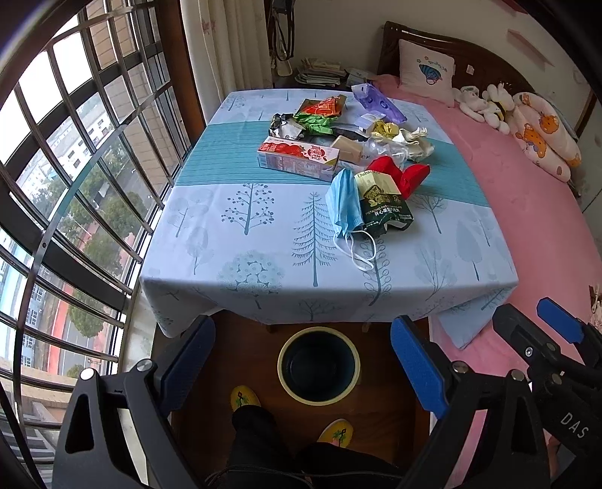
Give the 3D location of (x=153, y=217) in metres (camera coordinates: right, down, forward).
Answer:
(-0.561, -0.139, 0.746)

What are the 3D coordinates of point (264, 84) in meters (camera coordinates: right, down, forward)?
(-0.169, -0.795, 0.859)

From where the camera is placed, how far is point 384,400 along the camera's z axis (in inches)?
29.63

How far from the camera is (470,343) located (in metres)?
0.411

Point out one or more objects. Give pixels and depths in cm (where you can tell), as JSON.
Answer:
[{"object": "table", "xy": [233, 263], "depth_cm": 30.9}, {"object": "red carton", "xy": [405, 174], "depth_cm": 34.1}, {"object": "round bin", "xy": [318, 367], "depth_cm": 79.9}, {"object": "pink sheet", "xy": [545, 225]}, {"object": "red-and-white drink box", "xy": [297, 158], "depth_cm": 36.1}, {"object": "purple pack", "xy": [378, 102], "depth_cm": 47.4}]

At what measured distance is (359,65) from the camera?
113.3 centimetres

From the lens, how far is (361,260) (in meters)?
0.310

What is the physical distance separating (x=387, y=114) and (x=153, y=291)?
0.638 m

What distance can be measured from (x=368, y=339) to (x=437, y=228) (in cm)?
66.8

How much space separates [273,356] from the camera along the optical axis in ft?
2.804

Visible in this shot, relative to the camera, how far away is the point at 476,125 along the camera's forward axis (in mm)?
889

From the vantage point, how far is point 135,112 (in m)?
0.482

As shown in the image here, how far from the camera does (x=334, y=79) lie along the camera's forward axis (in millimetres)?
1019

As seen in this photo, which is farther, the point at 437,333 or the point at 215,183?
the point at 437,333

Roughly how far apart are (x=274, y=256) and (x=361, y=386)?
0.755m

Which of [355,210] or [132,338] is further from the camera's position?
[132,338]

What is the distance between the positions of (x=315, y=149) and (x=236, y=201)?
15.9 cm

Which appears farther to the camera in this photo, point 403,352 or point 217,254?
point 217,254
